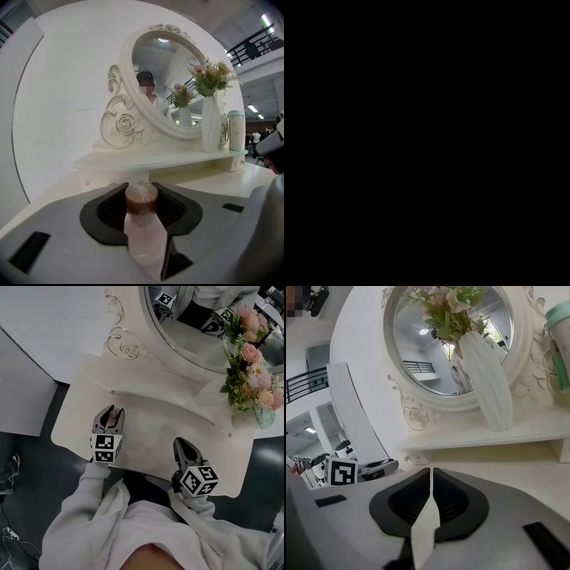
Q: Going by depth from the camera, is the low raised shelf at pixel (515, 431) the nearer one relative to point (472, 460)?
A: yes
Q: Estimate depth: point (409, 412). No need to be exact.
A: roughly 44 cm
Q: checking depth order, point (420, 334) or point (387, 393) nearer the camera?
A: point (420, 334)
